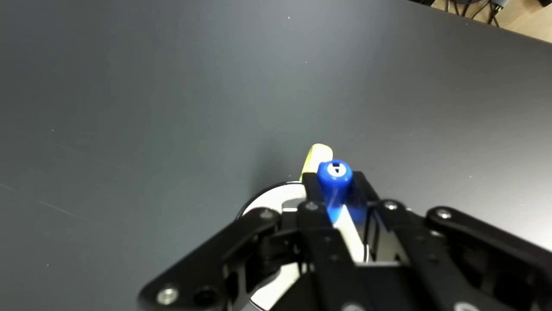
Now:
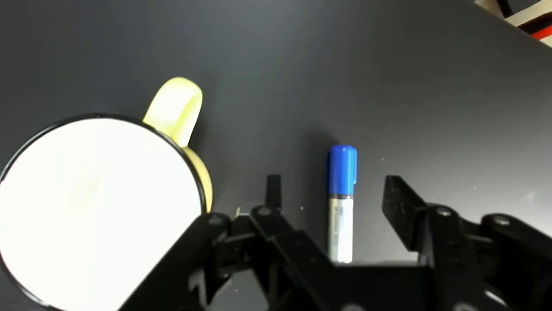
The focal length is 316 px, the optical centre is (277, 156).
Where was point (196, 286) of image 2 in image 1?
on the gripper
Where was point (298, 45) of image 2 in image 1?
[385, 96]
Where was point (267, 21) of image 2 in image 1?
[359, 82]
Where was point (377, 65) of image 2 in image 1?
[453, 100]
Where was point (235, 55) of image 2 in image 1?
[338, 112]
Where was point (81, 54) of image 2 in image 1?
[227, 130]
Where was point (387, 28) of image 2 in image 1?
[456, 69]
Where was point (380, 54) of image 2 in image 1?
[453, 91]
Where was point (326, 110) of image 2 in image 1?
[417, 143]
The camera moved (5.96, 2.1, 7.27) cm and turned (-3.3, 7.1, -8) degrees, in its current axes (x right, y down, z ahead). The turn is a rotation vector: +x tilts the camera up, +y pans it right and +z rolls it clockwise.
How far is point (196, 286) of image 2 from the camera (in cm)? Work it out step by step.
In image 1: it moves with the camera, so can't triangulate
Depth: about 9.0 cm
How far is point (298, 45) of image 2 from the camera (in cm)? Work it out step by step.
In image 1: (385, 96)
Lens distortion: small
Without the rotation = (385, 96) rotated by (3.3, -7.1, 8) degrees = (352, 92)
Disparity in x = 352 - 298 = 54 px
Pixels from centre = 352 - 277 = 75 px
Depth = (focal length * move right - pixels from centre * move ahead) / disparity = (316 * 5.96 - 75 * 7.27) / 54 = (1883.36 - 545.25) / 54 = 1338.11 / 54 = 24.8 cm
